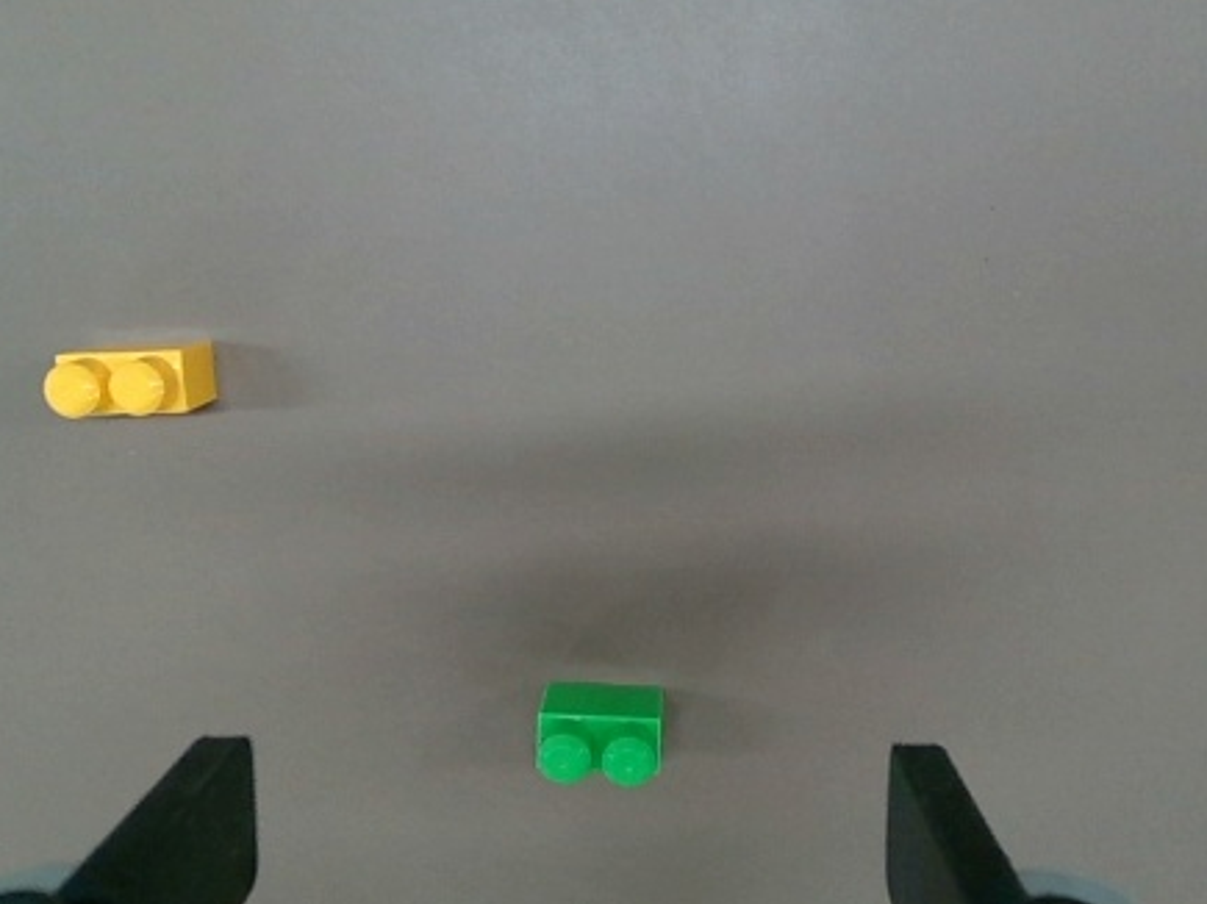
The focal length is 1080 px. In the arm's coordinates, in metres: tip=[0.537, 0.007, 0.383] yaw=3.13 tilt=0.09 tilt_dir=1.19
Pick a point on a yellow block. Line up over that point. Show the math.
Yellow block: at (134, 386)
Spot straight below the gripper: (649, 348)
Error right in the image ~ -0.242 m
Error up in the image ~ -0.006 m
Image right, in the arm's axes = (cos(yaw), sin(yaw)) = (cos(3.13), sin(3.13)) = (-1.000, 0.012)
Image up, in the arm's axes = (-sin(yaw), cos(yaw)) = (-0.012, -1.000)
Move = error right * image right + error up * image up = -0.242 * (-1.000, 0.012) + (-0.006) * (-0.012, -1.000) = (0.242, 0.003) m
New position = tip + move = (0.537, 0.007) + (0.242, 0.003) = (0.779, 0.010) m
Distance to move = sqrt(0.242**2 + 0.003**2) = 0.242 m
Lined up already (within 0.02 m)? 0.242 >= 0.02, so no
